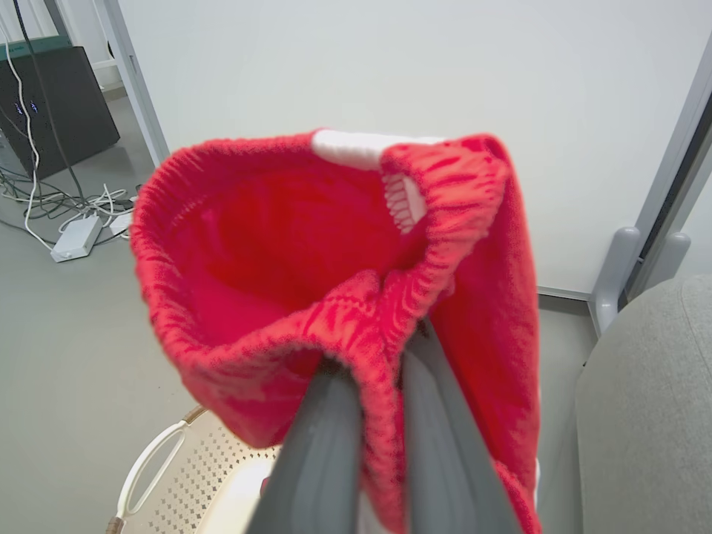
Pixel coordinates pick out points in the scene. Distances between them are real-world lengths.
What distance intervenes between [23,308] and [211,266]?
1.108 metres

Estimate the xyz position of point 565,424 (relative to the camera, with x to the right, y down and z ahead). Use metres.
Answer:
(0.343, 0.260, 0.563)

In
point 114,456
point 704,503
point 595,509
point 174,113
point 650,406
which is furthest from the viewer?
point 174,113

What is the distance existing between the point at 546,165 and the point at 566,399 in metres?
0.404

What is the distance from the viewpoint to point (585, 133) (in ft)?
1.718

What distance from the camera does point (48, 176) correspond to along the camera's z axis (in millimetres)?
1564

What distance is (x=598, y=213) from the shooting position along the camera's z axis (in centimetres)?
58.9

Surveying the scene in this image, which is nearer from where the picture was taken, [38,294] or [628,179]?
[628,179]

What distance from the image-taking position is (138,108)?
0.783 metres

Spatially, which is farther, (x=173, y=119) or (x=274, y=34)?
(x=173, y=119)

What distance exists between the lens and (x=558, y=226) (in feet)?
2.063

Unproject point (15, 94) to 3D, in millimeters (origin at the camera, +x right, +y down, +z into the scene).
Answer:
(-1243, -630, 1342)

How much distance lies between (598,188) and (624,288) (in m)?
0.230

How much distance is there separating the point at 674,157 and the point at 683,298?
1.005 ft

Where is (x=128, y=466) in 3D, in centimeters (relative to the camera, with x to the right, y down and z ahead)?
(-35.4, 31.0, 57.9)

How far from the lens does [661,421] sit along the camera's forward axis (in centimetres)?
27.0

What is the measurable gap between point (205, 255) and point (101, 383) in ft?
2.546

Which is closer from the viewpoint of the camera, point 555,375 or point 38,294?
point 555,375

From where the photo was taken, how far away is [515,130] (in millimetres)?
558

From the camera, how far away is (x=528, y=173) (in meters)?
0.591

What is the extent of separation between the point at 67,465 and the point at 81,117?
1.679 m

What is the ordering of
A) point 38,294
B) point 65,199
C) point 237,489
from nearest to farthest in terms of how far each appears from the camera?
1. point 237,489
2. point 38,294
3. point 65,199

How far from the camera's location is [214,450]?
20.01 inches
